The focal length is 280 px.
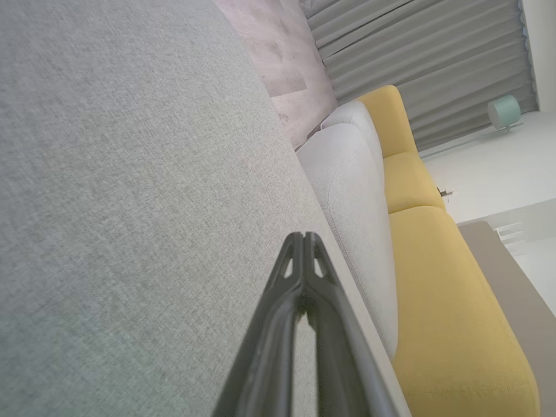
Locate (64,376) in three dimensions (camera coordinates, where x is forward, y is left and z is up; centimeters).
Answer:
(10.1, 7.7, -6.0)

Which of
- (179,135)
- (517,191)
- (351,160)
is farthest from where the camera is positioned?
(517,191)

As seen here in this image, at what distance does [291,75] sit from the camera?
6.183 ft

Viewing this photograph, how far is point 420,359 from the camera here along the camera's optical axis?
76.0 cm

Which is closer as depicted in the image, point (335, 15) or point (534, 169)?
point (534, 169)

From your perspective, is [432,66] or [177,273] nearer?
[177,273]

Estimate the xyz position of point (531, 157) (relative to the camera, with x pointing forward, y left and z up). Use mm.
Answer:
(2037, -1997, 411)

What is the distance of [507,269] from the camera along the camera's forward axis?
1.254m

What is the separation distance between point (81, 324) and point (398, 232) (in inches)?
58.68

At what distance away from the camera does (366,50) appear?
3092 mm

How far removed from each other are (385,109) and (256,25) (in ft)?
4.833

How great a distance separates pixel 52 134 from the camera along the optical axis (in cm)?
12.4

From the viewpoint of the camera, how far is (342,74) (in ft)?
10.683

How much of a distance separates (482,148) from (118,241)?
3.302 m

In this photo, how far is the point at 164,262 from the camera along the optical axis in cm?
14.6

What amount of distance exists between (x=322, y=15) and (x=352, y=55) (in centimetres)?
52.2

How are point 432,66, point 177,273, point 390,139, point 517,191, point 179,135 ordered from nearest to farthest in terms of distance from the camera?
point 177,273 → point 179,135 → point 517,191 → point 390,139 → point 432,66

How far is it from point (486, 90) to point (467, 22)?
0.726 meters

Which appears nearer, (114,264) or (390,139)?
(114,264)

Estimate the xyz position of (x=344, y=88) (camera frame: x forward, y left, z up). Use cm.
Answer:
(332.2, -78.1, 140.7)

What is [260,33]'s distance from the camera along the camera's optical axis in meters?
1.602

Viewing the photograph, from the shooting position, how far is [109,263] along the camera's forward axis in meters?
0.124

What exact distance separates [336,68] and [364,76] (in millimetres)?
336
